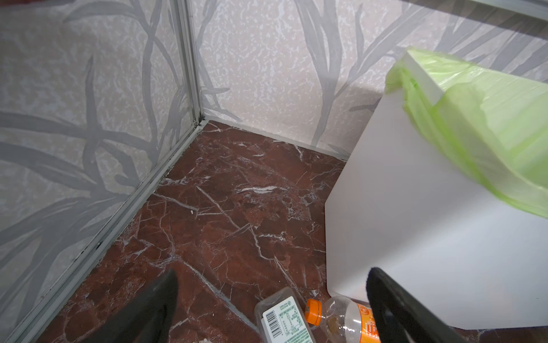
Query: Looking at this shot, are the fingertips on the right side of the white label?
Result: No.
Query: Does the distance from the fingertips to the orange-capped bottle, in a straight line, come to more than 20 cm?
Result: Yes.
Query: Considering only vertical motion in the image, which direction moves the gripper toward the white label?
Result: down
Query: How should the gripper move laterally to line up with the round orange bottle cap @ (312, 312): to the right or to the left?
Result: right
